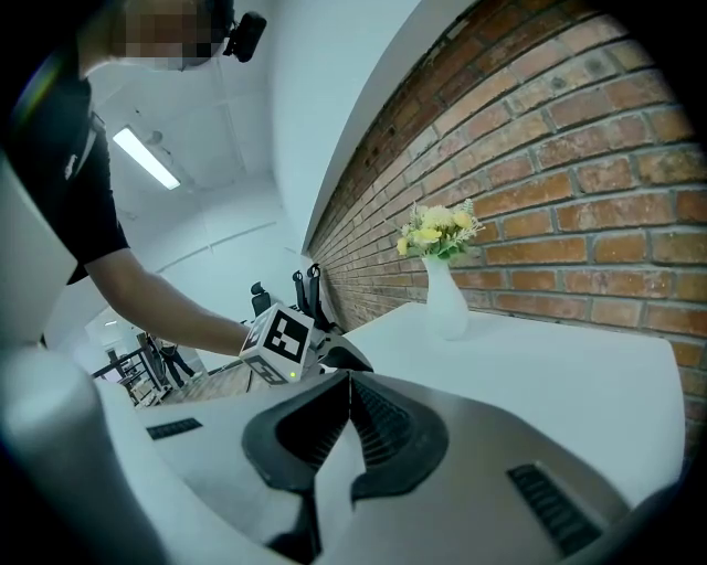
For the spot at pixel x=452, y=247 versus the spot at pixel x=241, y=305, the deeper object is the spot at pixel x=241, y=305.
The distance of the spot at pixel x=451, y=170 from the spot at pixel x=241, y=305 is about 288.4 cm.
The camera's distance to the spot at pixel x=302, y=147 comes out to 78.4 cm.
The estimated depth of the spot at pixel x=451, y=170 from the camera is 33.6 cm.
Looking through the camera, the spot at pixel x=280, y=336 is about 17.6 cm away.
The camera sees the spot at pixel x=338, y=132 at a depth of 45.0 cm.
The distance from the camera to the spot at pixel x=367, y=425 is 7.9 cm.
